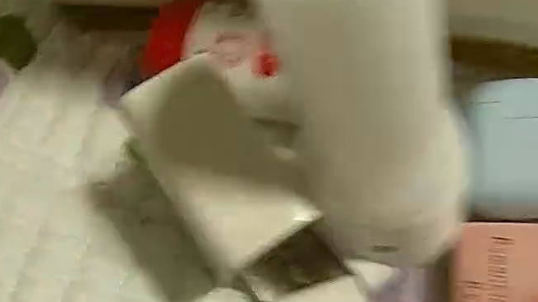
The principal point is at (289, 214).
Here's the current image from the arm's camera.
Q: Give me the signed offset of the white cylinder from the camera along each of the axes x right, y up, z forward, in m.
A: (0.011, 0.024, 0.083)
